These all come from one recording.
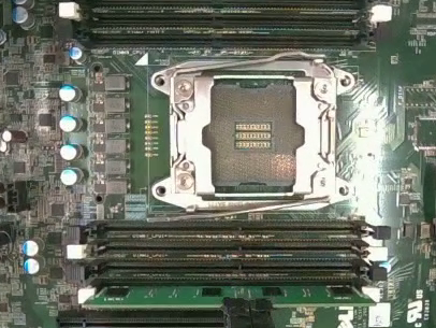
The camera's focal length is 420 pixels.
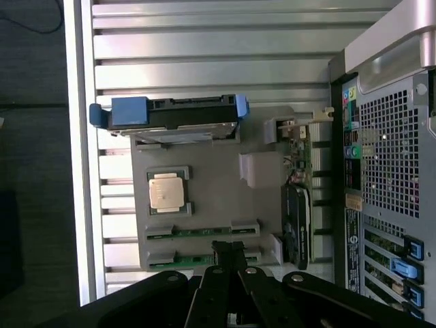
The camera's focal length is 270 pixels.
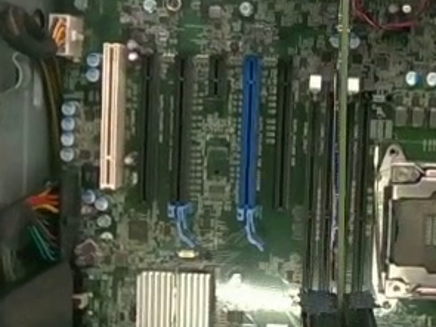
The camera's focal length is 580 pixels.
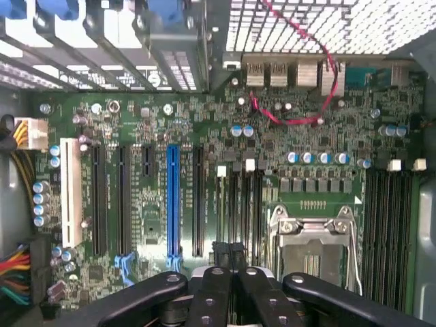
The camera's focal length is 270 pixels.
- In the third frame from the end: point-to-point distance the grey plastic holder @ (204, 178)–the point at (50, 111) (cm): 117
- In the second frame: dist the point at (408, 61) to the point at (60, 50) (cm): 140
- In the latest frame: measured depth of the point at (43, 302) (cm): 22
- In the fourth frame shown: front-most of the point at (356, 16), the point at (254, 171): point at (356, 16)
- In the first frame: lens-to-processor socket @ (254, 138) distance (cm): 21
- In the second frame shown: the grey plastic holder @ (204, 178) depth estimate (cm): 36
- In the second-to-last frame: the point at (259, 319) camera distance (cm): 37
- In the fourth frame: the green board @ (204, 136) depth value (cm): 22
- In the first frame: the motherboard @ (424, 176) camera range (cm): 22
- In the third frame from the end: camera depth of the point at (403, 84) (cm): 23
